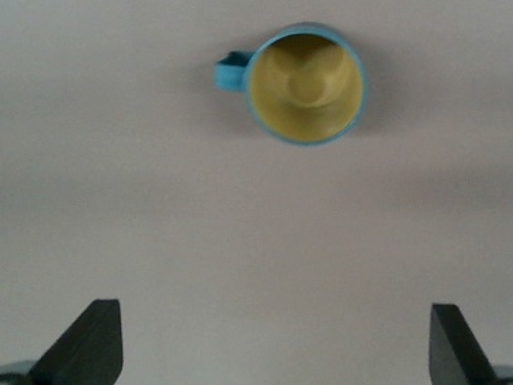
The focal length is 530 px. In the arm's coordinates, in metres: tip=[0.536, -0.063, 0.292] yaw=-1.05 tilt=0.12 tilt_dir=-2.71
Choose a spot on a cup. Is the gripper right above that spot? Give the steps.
Cup: pixel (301, 83)
Where the gripper would land: (301, 123)
Gap right in the picture ~ -0.001 m
Gap up in the picture ~ 0.022 m
Picture right, in the arm's axes = (cos(yaw), sin(yaw)) = (cos(-1.05), sin(-1.05)) = (0.498, -0.867)
Picture up, in the arm's axes = (-sin(yaw), cos(yaw)) = (0.867, 0.498)
Move = gap right * picture right + gap up * picture up = -0.001 * (0.498, -0.867) + 0.022 * (0.867, 0.498) = (0.019, 0.012) m
New position = tip + move = (0.536, -0.063) + (0.019, 0.012) = (0.555, -0.051) m
Length of the move = sqrt(0.019**2 + 0.012**2) = 0.022 m
Lined up (within 0.02 m)? 0.022 >= 0.02, so no
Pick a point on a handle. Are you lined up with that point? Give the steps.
Handle: pixel (232, 67)
Where the gripper would land: (301, 123)
Gap right in the picture ~ -0.047 m
Gap up in the picture ~ 0.047 m
Picture right, in the arm's axes = (cos(yaw), sin(yaw)) = (cos(-1.05), sin(-1.05)) = (0.498, -0.867)
Picture up, in the arm's axes = (-sin(yaw), cos(yaw)) = (0.867, 0.498)
Move = gap right * picture right + gap up * picture up = -0.047 * (0.498, -0.867) + 0.047 * (0.867, 0.498) = (0.017, 0.064) m
New position = tip + move = (0.536, -0.063) + (0.017, 0.064) = (0.553, 0.001) m
Length of the move = sqrt(0.017**2 + 0.064**2) = 0.066 m
Lined up (within 0.02 m)? 0.066 >= 0.02, so no
